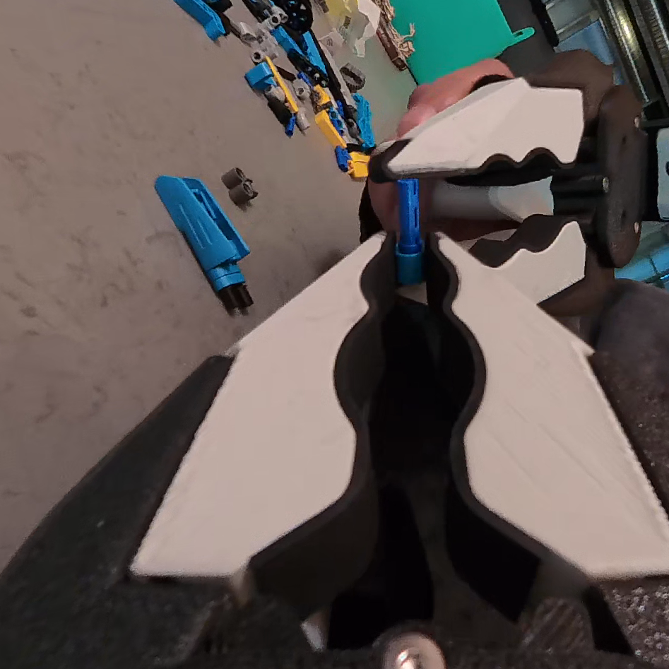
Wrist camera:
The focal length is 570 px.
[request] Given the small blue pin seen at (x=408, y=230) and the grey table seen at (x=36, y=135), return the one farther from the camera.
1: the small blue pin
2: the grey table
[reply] 2
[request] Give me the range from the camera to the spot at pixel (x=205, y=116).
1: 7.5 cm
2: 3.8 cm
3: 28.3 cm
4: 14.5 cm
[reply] 3
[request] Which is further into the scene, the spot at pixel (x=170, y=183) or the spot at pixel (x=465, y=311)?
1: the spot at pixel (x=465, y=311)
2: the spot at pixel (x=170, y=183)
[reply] 2
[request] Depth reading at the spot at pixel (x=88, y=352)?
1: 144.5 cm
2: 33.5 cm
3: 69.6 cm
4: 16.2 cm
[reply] 4
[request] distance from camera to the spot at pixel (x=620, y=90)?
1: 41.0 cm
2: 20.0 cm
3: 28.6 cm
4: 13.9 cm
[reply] 2
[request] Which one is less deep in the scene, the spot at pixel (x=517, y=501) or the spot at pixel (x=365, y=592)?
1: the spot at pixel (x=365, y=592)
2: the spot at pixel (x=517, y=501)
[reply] 2
